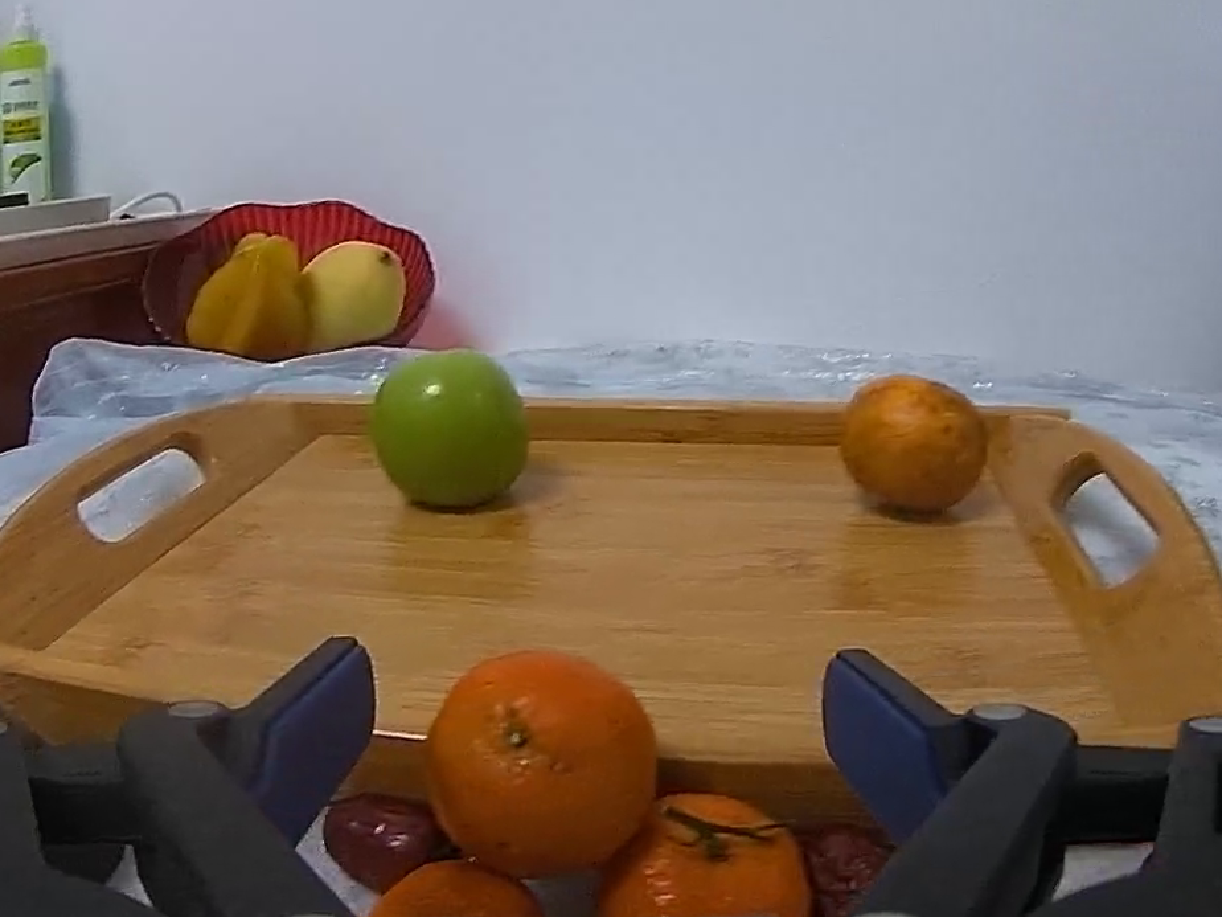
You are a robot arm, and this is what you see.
> Suppose this picture is shown in an ordinary, unmirrored preview. Does the green apple appear on the right or left side of the orange at (914, 445)?
Left.
> Which way should I push the green apple to get it farther from the orange at (914, 445): left or right, from the camera's view?
Left.
